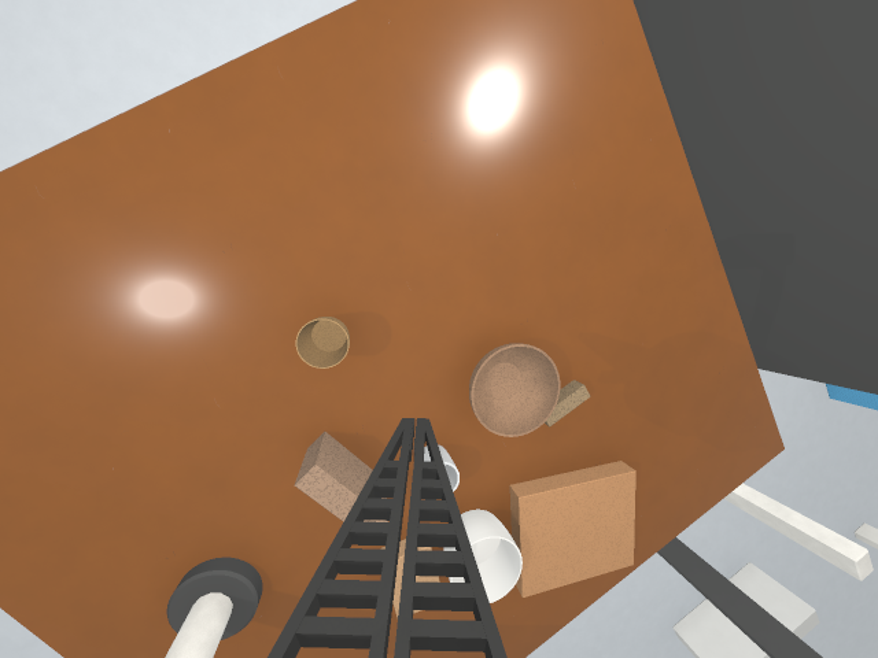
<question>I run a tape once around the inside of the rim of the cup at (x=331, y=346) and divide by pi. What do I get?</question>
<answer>46 mm.</answer>
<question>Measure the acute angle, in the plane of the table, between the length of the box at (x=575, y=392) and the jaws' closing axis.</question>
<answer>33°.</answer>
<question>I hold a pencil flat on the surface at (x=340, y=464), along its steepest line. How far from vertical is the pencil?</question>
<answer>0°.</answer>
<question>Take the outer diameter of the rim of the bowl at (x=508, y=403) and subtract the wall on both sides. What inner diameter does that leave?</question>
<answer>107 mm.</answer>
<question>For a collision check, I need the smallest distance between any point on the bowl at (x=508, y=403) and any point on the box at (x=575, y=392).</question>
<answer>8 mm.</answer>
